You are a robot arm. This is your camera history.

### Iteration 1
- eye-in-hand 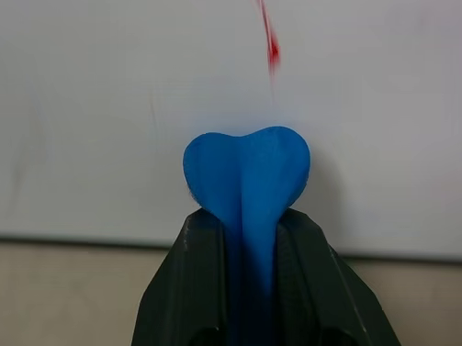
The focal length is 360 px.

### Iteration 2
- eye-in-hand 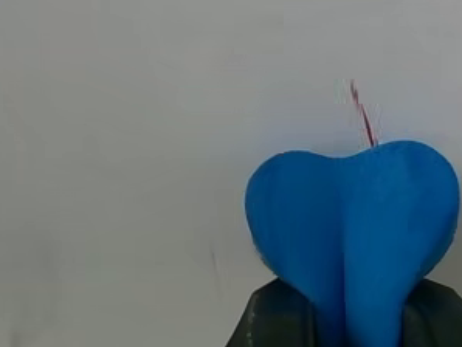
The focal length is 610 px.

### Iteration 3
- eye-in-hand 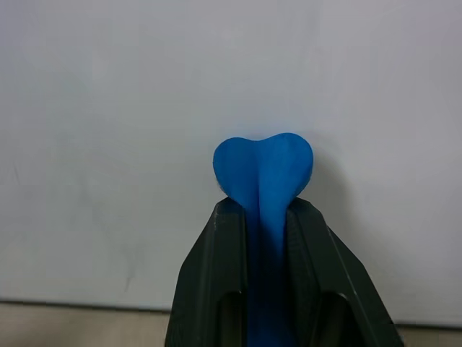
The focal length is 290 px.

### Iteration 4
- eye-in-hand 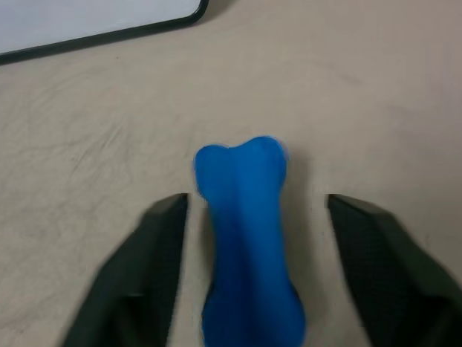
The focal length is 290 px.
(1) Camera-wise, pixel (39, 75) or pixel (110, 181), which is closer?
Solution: The nearer one is pixel (110, 181).
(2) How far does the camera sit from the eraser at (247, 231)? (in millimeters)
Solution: Somewhere near 98mm.
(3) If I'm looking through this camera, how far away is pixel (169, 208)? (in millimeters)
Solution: About 86mm from the camera.
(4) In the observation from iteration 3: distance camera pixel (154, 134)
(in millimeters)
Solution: Pixel (154, 134) sits about 107mm away.
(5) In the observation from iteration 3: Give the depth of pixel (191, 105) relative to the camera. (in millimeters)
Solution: 101mm.
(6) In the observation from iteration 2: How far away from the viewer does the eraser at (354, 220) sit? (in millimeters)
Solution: It's 89mm away.
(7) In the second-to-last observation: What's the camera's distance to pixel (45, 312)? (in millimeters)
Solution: Its depth is about 168mm.
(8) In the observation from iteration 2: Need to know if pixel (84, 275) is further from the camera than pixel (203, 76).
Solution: Yes.
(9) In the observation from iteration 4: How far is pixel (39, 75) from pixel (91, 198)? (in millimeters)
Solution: That's roughly 79mm.
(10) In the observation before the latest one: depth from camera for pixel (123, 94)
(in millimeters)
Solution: Pixel (123, 94) sits about 101mm away.
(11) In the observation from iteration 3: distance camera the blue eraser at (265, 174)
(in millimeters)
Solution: 88mm from the camera.
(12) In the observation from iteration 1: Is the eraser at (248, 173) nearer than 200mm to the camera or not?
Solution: Yes.
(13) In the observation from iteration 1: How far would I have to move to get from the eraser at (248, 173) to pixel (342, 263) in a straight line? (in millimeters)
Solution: Somewhere around 31mm.
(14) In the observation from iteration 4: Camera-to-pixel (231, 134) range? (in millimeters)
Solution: Depth: 139mm.
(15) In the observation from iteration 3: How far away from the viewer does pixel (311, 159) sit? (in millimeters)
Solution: I'd estimate 87mm.
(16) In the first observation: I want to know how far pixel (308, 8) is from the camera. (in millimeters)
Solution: I'd estimate 88mm.
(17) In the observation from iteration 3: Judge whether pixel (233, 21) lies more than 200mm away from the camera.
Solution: No.
